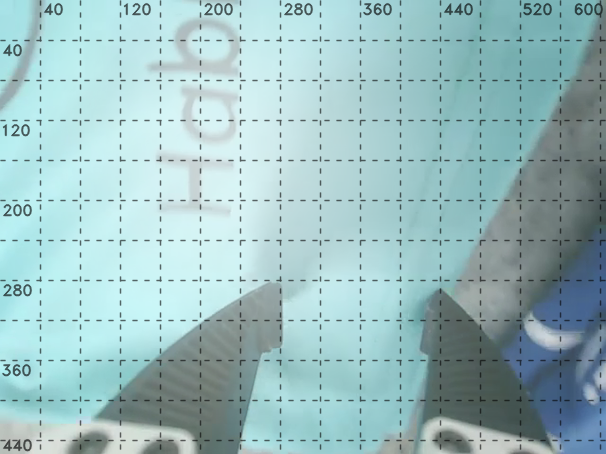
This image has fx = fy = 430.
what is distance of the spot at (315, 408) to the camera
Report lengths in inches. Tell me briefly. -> The depth is 5.9 inches.
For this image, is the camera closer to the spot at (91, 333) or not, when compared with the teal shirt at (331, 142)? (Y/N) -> N
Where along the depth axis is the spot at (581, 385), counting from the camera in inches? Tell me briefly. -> Depth: 4.3 inches.
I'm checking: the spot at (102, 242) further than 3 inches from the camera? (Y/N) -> Y
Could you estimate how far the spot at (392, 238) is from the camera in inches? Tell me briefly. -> Somewhere near 4.5 inches.
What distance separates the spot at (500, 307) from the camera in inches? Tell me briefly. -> 5.1 inches, roughly.
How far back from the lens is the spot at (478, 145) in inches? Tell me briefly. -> It's about 3.9 inches away.
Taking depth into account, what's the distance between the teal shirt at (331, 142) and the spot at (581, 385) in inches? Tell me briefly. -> Around 3.5 inches.
